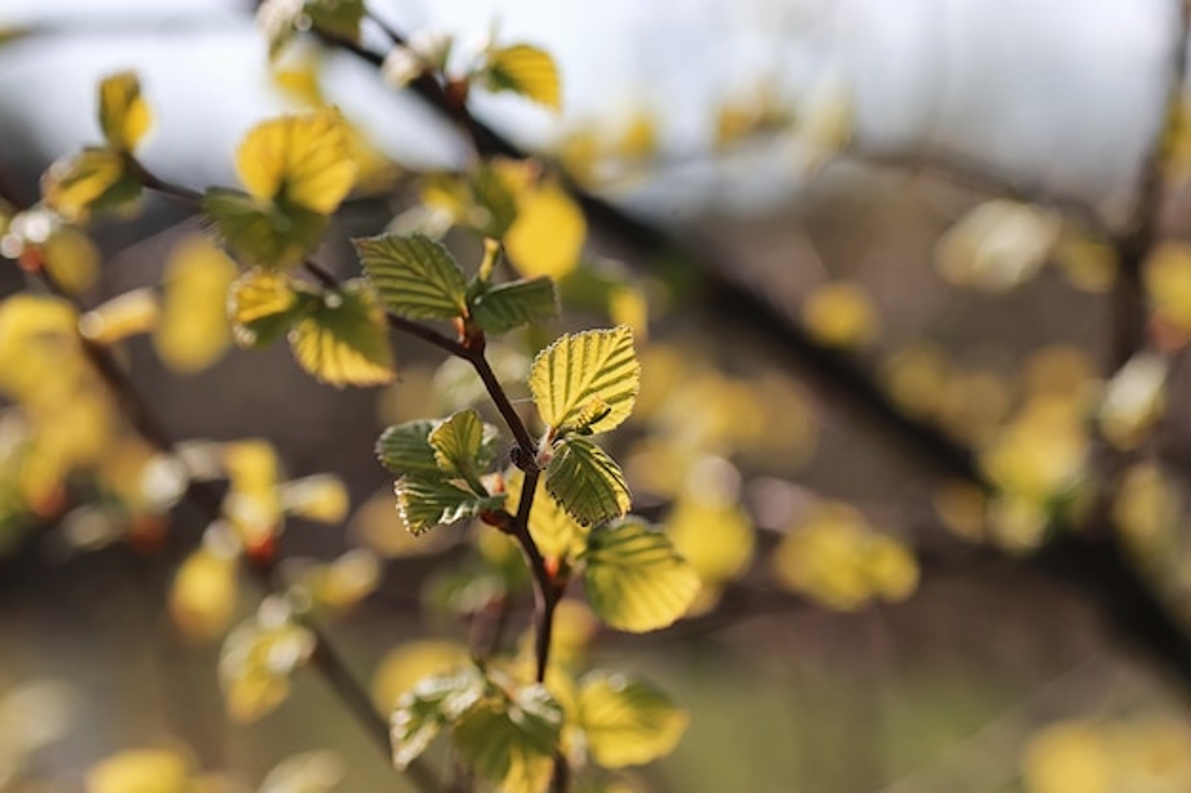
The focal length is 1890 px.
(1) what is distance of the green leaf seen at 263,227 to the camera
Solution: 39.8 centimetres
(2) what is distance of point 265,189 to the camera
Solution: 40.7 centimetres
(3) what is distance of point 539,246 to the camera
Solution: 48.0 centimetres
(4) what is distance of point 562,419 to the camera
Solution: 34.0 centimetres
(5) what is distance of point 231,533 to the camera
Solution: 51.1 centimetres
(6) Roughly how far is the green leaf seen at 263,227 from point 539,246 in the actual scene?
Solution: 9.9 centimetres
